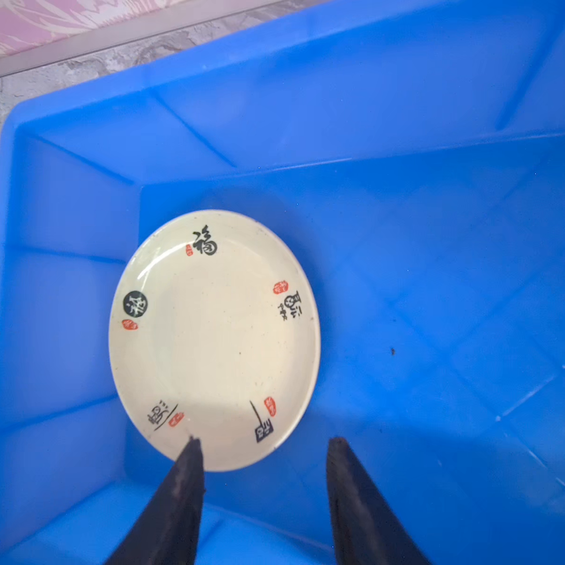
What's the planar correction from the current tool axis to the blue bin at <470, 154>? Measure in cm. It's 11 centimeters right and 7 centimeters up in the gripper's frame.
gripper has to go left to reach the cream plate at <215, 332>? Yes
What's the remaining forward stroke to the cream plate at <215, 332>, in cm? That'd be 11 centimeters.
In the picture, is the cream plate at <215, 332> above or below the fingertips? In the picture, the cream plate at <215, 332> is above the fingertips.
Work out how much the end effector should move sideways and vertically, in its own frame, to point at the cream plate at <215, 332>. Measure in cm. Shift 3 centimeters left and 4 centimeters down.
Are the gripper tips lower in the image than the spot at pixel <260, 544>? No.
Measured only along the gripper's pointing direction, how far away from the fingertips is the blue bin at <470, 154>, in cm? I'd say 12 centimeters.
